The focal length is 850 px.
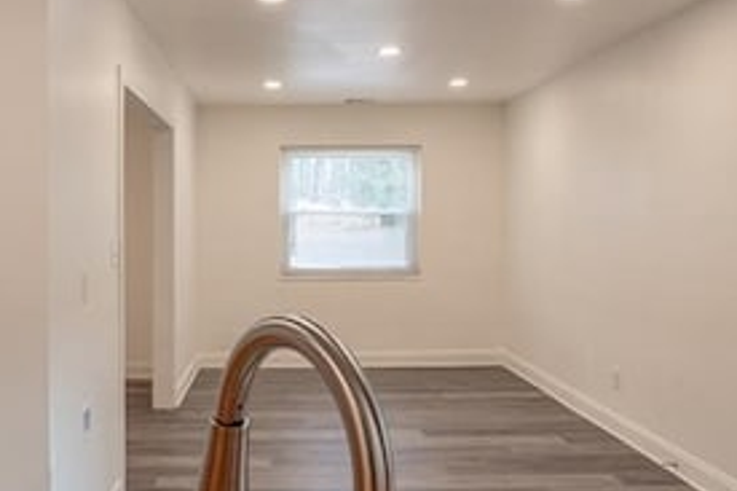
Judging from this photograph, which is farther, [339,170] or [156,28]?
[339,170]

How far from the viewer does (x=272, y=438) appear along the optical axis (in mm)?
5174

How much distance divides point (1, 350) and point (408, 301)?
5450mm

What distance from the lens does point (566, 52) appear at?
228 inches

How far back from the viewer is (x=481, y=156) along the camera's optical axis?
26.7 feet

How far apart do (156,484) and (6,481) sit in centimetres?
156

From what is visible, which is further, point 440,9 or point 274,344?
point 440,9

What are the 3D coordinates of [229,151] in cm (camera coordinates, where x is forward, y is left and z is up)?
(774, 130, 87)

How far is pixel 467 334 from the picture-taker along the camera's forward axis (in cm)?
815

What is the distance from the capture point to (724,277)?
4.25 m

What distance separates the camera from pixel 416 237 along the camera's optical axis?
807 cm

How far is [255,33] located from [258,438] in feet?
7.88

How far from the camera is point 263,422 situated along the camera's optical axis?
5.56 metres

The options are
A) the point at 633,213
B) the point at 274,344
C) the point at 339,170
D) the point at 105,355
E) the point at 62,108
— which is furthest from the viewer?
the point at 339,170

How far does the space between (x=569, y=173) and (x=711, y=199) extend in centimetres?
210

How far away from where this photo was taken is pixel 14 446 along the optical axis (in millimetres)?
2826

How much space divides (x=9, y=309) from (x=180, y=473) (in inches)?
77.5

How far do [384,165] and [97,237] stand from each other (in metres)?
4.78

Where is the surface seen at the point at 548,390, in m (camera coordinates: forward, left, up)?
(6.84, -1.36, -1.12)

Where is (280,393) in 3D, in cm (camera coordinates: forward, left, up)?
(647, 69, -112)

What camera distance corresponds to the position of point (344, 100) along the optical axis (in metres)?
7.64

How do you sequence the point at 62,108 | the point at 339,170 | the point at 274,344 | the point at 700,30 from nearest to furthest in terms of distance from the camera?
the point at 274,344, the point at 62,108, the point at 700,30, the point at 339,170

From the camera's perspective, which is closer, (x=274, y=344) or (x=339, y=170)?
(x=274, y=344)
